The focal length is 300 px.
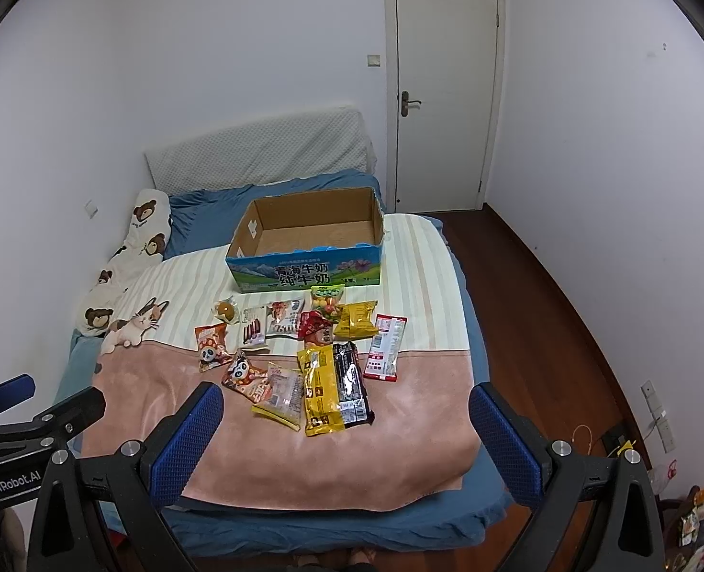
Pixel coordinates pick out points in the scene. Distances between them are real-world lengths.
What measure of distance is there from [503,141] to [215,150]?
209.3 cm

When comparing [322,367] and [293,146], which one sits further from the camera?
[293,146]

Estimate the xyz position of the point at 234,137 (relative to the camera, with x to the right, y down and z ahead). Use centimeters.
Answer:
(-77.5, -99.8, 168.7)

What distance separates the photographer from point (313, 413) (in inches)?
18.00

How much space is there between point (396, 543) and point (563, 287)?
5.745 ft

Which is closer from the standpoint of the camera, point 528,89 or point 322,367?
point 322,367

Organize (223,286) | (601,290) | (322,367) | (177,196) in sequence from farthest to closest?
1. (177,196)
2. (601,290)
3. (223,286)
4. (322,367)

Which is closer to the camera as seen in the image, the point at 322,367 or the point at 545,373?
the point at 322,367

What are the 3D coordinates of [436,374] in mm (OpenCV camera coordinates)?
(153, 159, 503)

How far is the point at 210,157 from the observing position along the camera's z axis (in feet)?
5.672

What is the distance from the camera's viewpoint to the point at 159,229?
1434mm

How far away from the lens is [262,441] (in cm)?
44.3

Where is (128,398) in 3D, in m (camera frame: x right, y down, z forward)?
(-0.486, 0.240, 0.472)

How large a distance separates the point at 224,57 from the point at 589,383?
2957 mm

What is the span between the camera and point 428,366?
0.515 metres

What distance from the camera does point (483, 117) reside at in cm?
182.1

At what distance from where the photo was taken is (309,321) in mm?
570

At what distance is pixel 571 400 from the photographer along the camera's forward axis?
1.159 metres

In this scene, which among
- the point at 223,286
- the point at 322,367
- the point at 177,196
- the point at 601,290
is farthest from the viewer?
the point at 177,196

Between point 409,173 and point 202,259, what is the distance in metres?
1.773

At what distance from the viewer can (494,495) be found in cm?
52.5

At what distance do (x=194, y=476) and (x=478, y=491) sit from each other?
624mm

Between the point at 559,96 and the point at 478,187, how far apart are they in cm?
113.7
